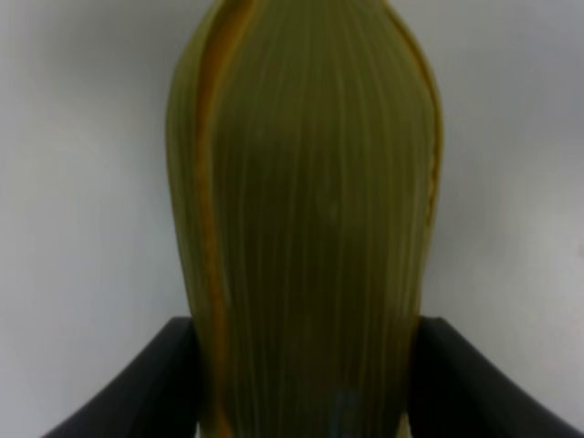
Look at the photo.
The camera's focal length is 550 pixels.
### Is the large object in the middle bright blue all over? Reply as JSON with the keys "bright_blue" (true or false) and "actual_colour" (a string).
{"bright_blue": false, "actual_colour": "olive green with orange-yellow edges"}

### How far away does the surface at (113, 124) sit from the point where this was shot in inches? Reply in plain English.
Around 5.8 inches.

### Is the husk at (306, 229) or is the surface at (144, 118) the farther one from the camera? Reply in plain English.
The surface at (144, 118) is the more distant one.

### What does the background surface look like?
Plain, pale grey and blurry

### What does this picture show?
A close view of a ribbed, leafy, husk-like object between two dark gripper fingers, against a plain, pale background.

